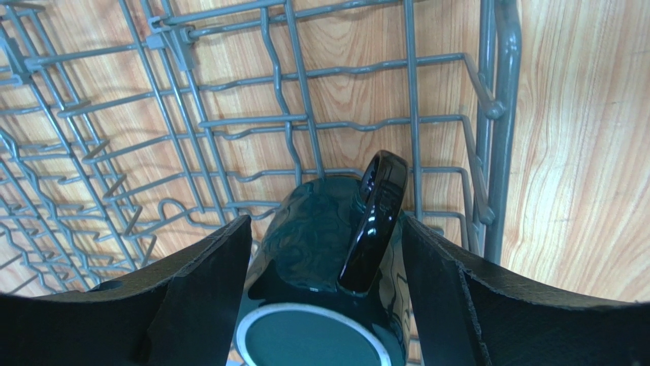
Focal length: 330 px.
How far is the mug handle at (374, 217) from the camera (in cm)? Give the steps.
True size ≈ 6.3 cm
Opposite edges: (354, 292), (392, 153)
Size in pixels = √((392 - 354)² + (292 - 153)²) = 144 px
Depth = focal length × true size / size in pixels = 330 × 6.3 / 144 = 14.4 cm
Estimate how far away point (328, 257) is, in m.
0.139
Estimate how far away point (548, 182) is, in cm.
17.3
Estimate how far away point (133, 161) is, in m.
0.250
